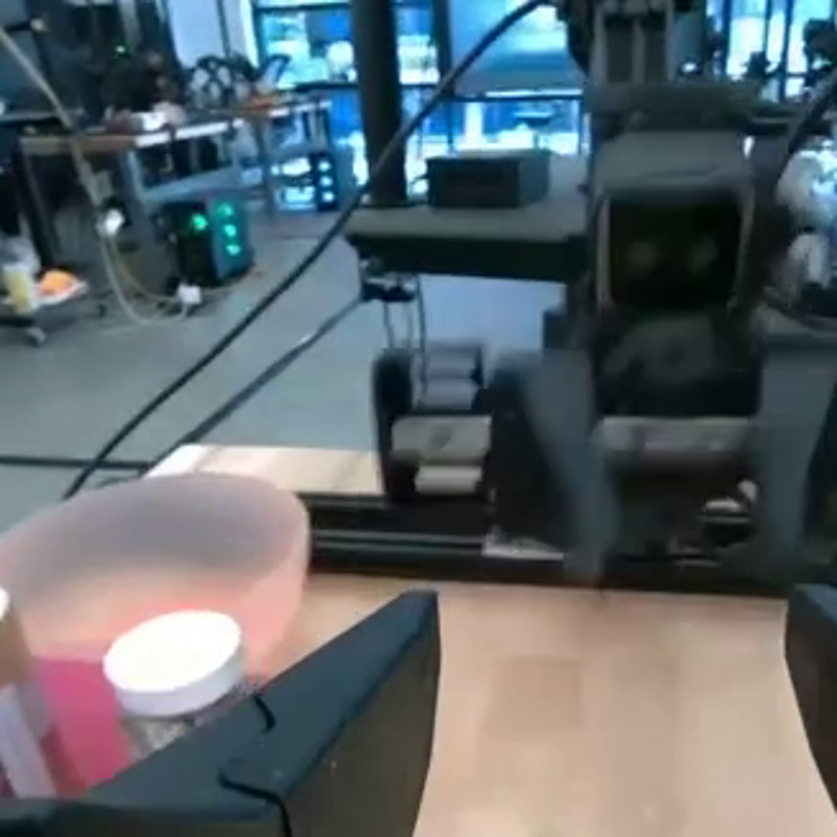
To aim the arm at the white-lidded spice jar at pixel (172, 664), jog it 133 millimeters left and 105 millimeters down.
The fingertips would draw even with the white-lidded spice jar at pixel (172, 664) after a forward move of 148 millimeters.
